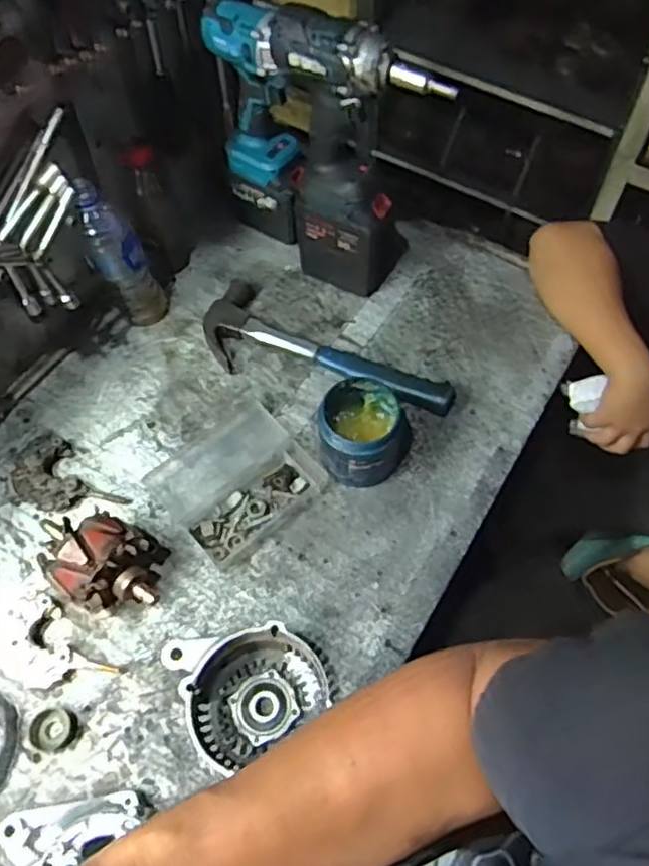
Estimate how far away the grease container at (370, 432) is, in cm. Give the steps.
Edge pixels: (363, 378), (363, 488)
Physical span across the view ≈ 12.4 cm
Span in the image = 488 - 378 = 110 px
Focal length ≈ 650 px
Depth = focal length * physical span / span in the image = 650 * 12.4 / 110 = 73.3 cm
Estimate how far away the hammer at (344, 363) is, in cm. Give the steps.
Edge pixels: (213, 301), (444, 416)
Physical span across the view ≈ 33.0 cm
Span in the image = sqrt((444 - 213)^2 + (416 - 301)^2) = 258 px
Depth = focal length * physical span / span in the image = 650 * 33.0 / 258 = 83.1 cm
